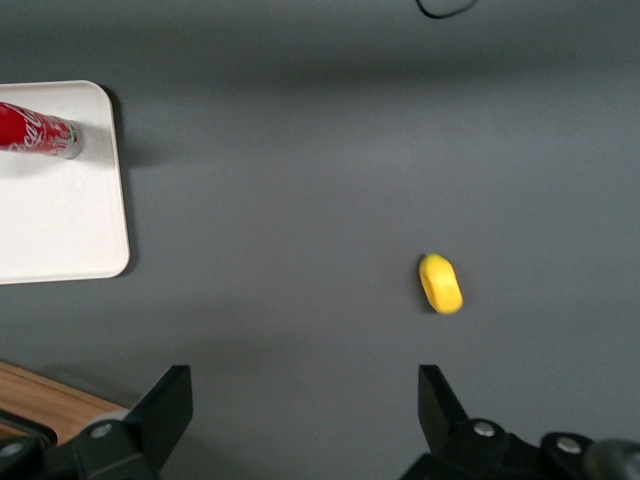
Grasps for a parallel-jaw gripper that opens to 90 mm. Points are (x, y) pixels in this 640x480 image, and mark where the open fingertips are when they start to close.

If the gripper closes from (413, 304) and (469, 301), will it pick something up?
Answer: Yes

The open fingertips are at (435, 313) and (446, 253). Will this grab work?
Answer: Yes

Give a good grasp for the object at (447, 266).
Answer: [[416, 289], [457, 277]]

